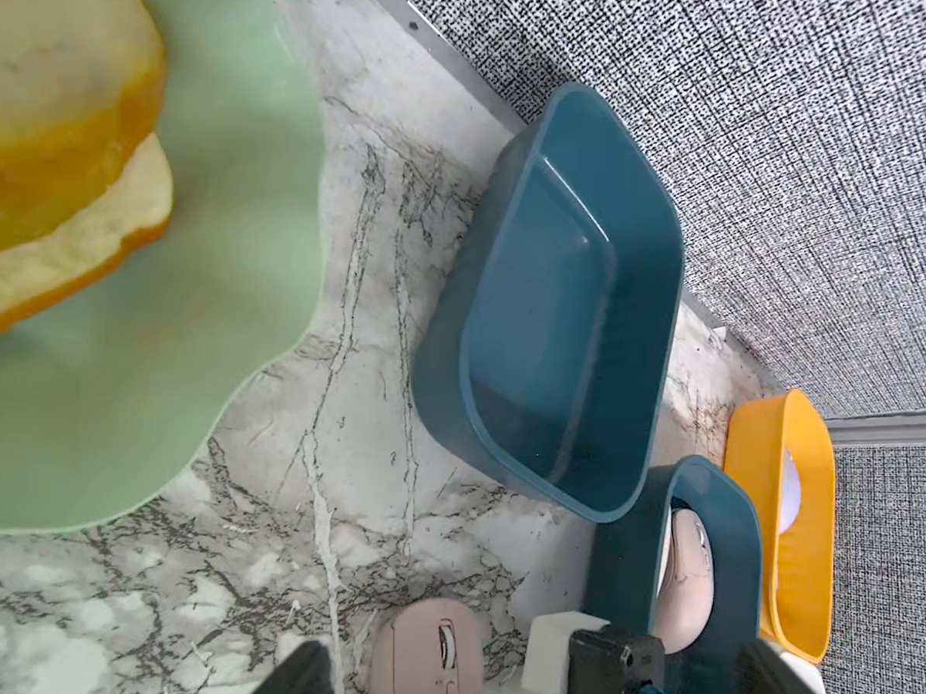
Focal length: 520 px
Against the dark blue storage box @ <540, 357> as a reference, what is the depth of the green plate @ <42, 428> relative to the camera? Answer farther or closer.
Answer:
Closer
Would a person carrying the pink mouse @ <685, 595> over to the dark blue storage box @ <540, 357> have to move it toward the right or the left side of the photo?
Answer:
Left
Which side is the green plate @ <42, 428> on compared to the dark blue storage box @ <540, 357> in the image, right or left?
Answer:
Left
